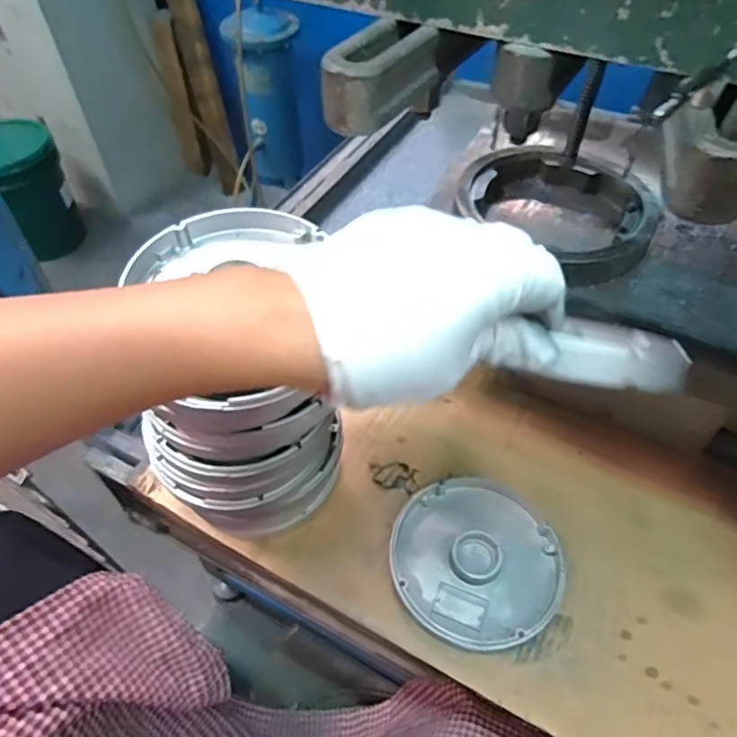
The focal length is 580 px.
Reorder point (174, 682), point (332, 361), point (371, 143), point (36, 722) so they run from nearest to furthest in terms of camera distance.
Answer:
1. point (332, 361)
2. point (36, 722)
3. point (174, 682)
4. point (371, 143)

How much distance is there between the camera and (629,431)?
55.3 centimetres

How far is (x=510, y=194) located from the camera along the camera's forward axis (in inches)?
21.07

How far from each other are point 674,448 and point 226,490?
15.96 inches

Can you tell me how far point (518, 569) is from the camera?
1.581 feet

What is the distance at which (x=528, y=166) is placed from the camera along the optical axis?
547 mm

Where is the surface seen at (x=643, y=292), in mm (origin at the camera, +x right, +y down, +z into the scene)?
(213, -59, 448)

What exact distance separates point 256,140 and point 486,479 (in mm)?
1479

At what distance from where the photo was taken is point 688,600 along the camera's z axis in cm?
47.5

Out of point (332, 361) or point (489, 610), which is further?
point (489, 610)

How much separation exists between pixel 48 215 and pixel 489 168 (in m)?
1.821

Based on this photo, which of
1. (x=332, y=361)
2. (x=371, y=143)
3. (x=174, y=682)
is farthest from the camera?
(x=371, y=143)

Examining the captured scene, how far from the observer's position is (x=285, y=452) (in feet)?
1.307

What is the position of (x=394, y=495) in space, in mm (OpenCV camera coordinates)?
(24, 117, 529)

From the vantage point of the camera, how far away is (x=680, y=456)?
0.532m

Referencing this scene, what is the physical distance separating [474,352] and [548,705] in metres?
0.328

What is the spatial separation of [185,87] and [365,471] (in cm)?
193.5

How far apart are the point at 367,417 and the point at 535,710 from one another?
28.2cm

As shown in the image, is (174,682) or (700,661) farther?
(174,682)

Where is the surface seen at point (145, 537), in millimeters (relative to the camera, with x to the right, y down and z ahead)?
(-504, 381, 1301)

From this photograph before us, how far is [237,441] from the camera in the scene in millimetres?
376

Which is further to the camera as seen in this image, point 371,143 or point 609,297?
point 371,143

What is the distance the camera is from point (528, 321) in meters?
0.246
